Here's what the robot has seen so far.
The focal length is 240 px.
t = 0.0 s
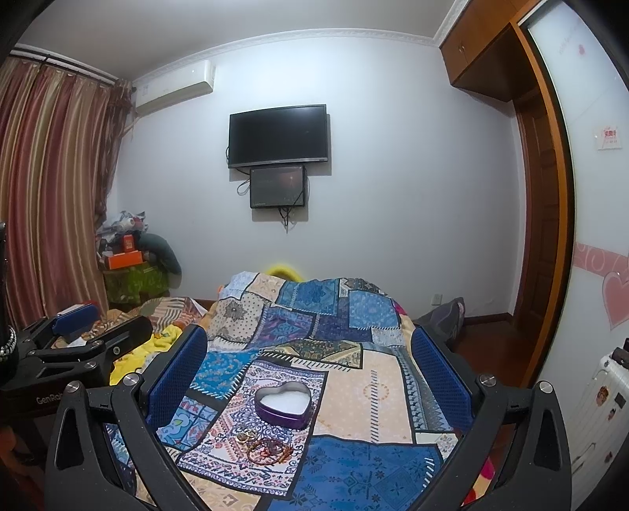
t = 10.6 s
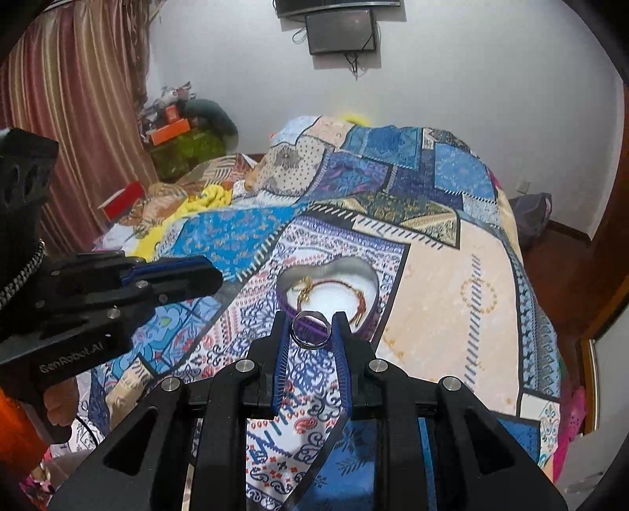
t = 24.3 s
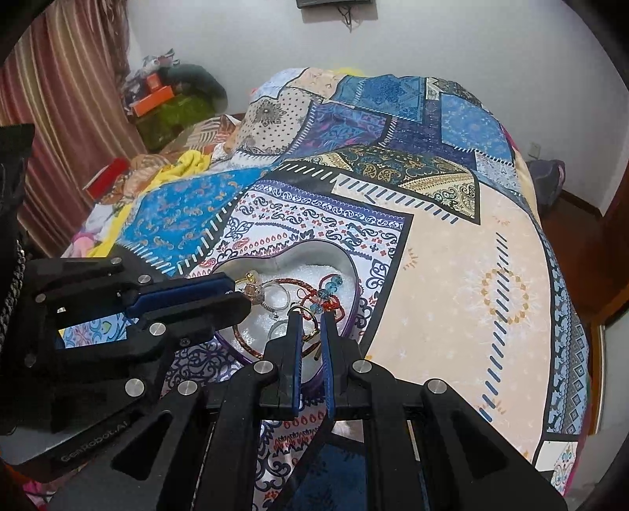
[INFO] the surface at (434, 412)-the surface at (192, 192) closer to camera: the surface at (434, 412)
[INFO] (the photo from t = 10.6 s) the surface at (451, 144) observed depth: 0.61m
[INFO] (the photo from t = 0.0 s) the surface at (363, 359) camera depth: 0.53m
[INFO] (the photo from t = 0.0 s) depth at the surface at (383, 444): 0.28m
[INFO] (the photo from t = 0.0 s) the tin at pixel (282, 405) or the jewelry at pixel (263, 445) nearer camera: the jewelry
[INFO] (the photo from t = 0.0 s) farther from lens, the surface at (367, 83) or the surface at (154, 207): the surface at (154, 207)
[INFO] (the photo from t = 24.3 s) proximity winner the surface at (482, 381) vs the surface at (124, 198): the surface at (482, 381)
